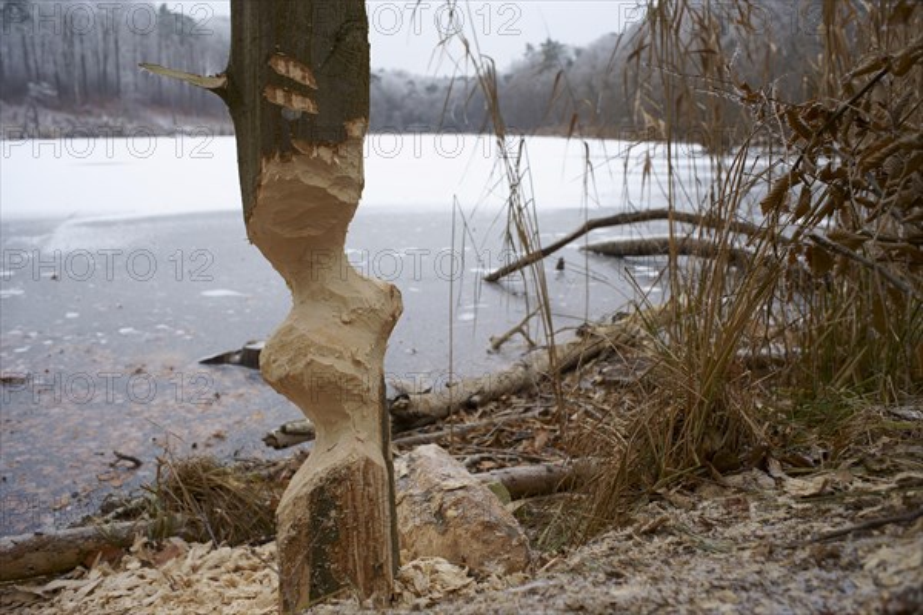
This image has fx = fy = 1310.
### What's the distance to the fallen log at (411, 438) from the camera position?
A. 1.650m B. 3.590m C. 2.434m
B

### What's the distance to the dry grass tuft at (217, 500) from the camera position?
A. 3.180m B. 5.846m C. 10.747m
A

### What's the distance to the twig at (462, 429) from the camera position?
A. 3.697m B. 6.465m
A

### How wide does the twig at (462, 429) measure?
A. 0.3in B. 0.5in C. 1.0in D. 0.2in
C

